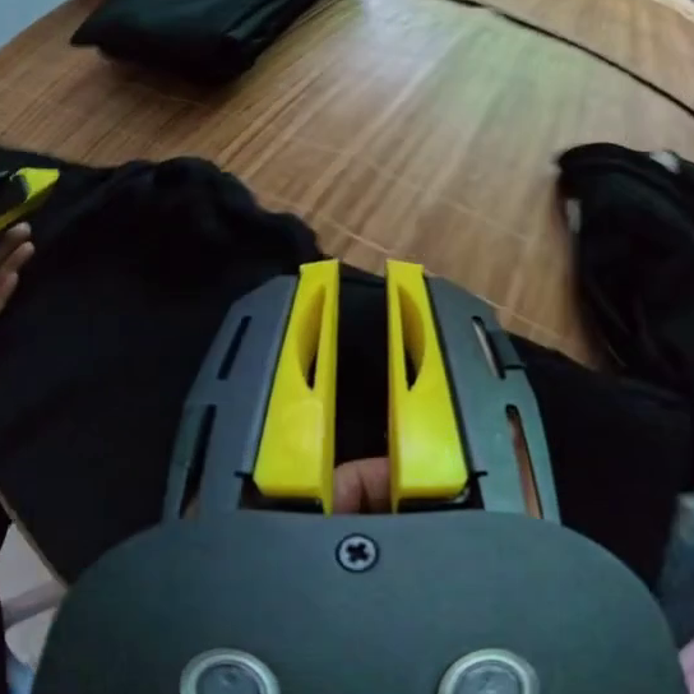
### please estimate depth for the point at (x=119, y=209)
23.4 centimetres.

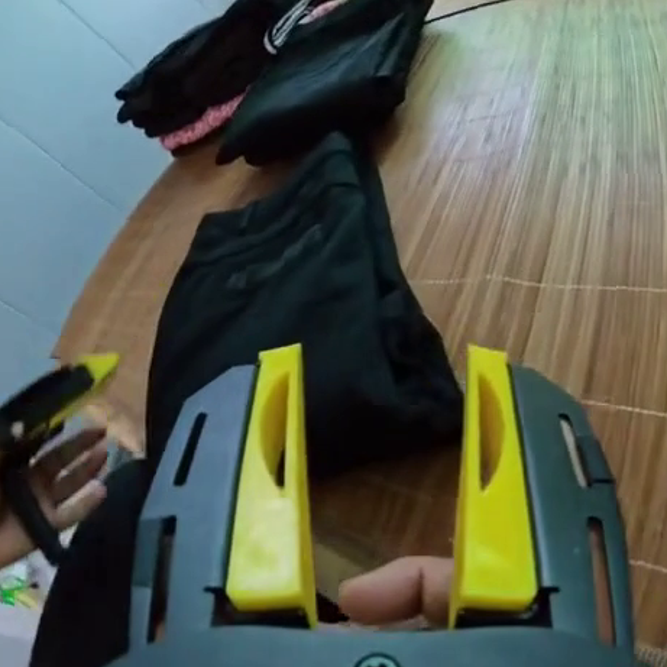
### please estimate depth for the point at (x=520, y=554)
5.8 centimetres.

